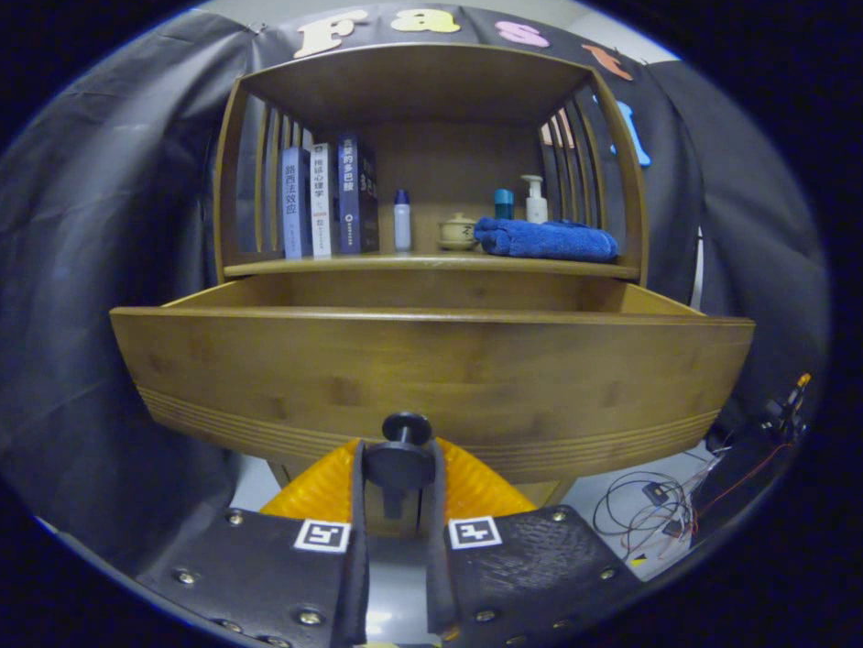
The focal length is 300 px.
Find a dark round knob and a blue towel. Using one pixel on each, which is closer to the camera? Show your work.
Dark round knob: pixel (406, 426), depth ≈ 14.5 cm
Blue towel: pixel (569, 241), depth ≈ 31.6 cm
Compare the depths: 14.5 < 31.6
Closer to the camera: dark round knob
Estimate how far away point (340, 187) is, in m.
0.461
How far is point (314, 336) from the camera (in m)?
0.141
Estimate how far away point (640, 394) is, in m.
0.129
